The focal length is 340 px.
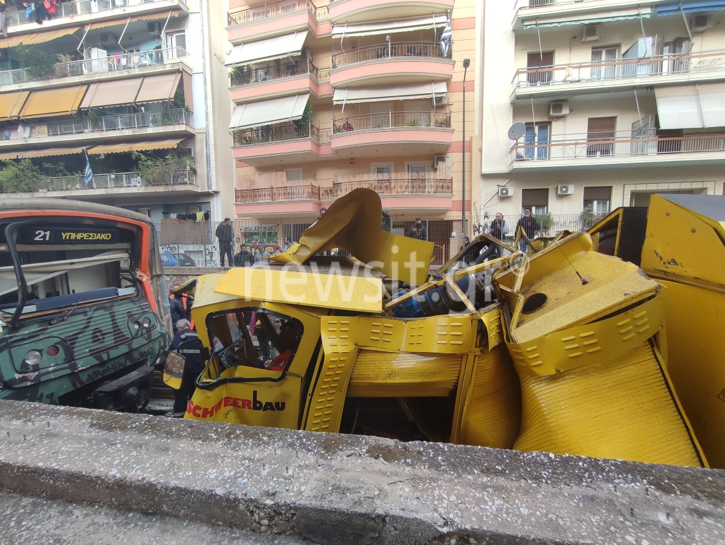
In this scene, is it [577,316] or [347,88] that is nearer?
[577,316]

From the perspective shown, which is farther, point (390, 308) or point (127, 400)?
point (127, 400)

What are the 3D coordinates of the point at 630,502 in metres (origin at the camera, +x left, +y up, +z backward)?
(-0.84, -0.73, -1.07)

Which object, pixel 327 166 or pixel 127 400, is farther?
pixel 327 166

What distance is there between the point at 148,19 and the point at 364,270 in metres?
23.1

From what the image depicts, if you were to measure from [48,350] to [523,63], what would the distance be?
17.5 meters

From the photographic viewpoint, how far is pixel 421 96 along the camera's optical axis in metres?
14.5

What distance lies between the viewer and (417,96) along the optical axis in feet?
47.6

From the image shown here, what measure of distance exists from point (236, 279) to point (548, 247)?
7.66 ft

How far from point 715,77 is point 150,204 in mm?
26084

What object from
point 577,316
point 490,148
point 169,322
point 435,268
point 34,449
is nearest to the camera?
point 34,449

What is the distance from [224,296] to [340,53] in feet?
54.8

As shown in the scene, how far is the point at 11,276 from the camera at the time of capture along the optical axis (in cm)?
299

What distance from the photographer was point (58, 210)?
327 centimetres

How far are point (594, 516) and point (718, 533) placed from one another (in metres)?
0.30

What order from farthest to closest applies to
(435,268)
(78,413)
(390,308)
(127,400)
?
(435,268) > (127,400) > (390,308) > (78,413)

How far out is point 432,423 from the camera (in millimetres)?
2830

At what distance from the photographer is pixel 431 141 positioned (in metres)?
14.3

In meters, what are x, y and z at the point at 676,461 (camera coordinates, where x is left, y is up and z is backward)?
(-1.65, -0.99, -1.78)

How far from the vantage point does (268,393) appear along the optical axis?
2463mm

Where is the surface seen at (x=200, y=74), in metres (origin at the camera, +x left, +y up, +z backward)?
(8.65, 10.54, -18.09)

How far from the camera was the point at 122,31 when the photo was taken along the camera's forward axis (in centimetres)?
1912

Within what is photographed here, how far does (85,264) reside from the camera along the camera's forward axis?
12.1 ft
